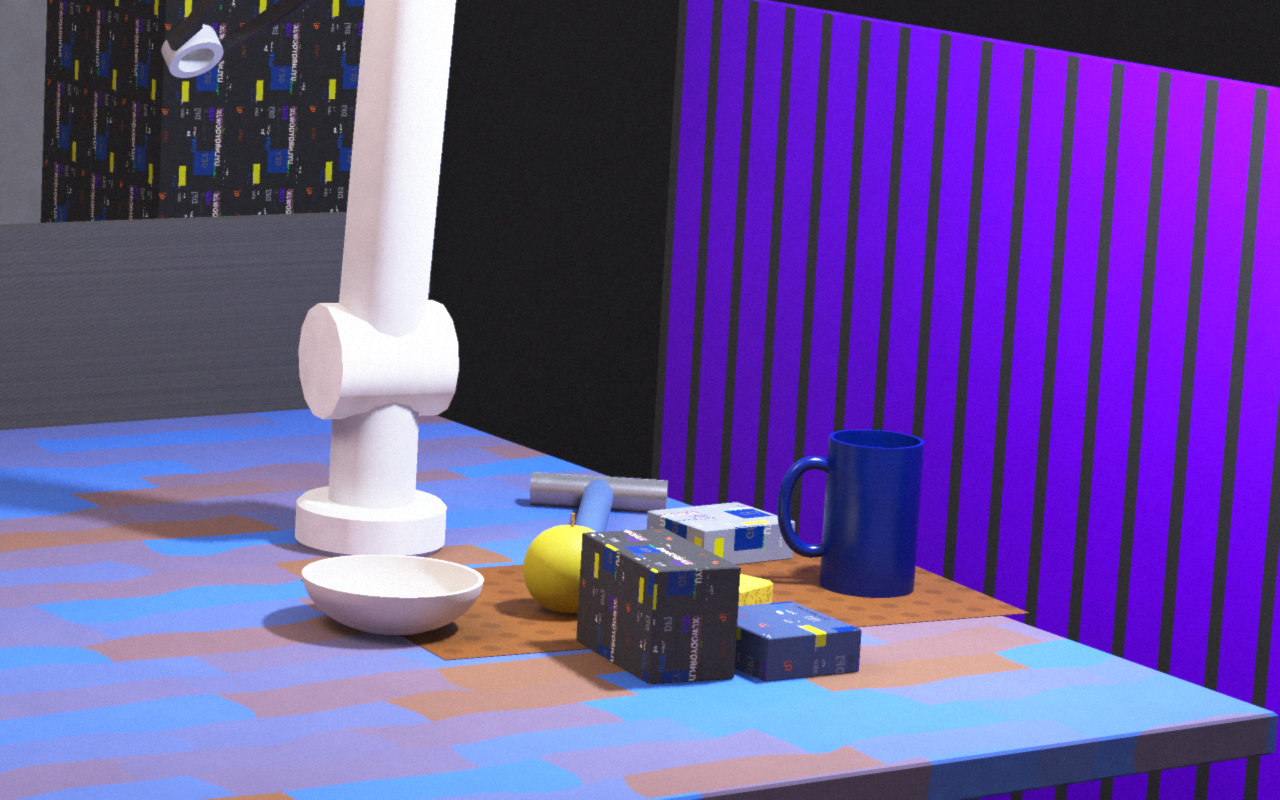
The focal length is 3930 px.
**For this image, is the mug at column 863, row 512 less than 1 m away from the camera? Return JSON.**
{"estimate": false}

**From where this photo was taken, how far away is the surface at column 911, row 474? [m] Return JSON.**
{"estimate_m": 2.92}

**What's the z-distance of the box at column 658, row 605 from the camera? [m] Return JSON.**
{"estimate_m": 2.63}

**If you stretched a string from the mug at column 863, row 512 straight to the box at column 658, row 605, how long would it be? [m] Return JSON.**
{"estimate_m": 0.33}

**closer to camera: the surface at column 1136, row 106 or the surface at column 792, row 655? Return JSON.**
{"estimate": "surface at column 792, row 655"}

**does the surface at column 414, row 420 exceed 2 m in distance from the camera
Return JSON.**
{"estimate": true}

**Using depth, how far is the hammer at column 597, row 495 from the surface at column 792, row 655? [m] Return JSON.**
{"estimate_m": 0.46}

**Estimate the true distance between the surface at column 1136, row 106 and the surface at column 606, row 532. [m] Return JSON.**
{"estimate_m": 0.70}

